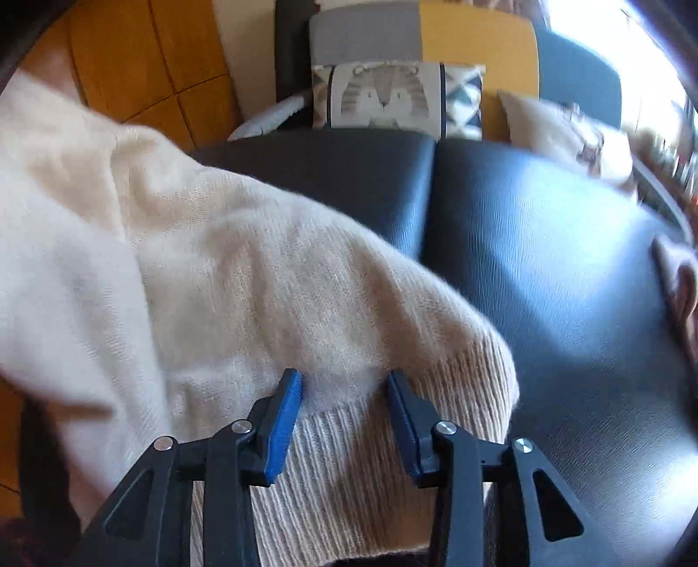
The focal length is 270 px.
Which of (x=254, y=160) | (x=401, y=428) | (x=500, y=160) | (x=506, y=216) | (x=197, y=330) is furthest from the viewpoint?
(x=254, y=160)

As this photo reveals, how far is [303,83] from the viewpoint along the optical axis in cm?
73.3

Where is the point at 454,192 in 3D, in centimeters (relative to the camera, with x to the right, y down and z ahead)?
(11.9, -12.0, 25.2)

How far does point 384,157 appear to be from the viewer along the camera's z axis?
307mm

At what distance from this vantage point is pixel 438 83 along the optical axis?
502 mm

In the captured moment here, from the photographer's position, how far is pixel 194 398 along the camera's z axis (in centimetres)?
11.2

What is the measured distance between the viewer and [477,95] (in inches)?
19.78

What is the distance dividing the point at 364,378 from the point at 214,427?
7.4 centimetres

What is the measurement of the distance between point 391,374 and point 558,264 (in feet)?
0.669

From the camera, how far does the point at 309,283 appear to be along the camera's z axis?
4.95 inches

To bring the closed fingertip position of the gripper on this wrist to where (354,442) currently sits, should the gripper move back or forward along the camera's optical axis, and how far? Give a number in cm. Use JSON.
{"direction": "back", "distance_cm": 3.0}

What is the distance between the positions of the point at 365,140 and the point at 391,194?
0.514ft

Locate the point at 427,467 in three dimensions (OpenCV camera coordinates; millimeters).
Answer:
(23, 46, 62)

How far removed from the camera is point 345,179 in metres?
0.285

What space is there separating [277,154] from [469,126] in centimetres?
54.7

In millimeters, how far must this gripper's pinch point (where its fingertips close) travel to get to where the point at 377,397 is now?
27

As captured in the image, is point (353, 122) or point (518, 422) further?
point (353, 122)

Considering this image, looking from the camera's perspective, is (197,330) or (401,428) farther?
(197,330)

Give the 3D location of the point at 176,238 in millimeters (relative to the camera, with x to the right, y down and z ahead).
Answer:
(-110, -43, 149)

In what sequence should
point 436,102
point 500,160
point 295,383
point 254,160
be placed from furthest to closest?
point 436,102 → point 254,160 → point 500,160 → point 295,383

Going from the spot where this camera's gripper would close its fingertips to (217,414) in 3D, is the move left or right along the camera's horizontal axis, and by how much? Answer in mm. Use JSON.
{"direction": "left", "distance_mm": 59}

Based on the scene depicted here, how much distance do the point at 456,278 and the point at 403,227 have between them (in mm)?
71

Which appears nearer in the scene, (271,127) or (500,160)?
(500,160)

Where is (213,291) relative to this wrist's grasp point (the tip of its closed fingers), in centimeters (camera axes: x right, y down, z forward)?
(-7.0, -4.3, 0.2)

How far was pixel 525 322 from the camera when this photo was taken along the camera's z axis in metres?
0.163

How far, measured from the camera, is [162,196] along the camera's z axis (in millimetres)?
158

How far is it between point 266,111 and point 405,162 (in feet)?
1.846
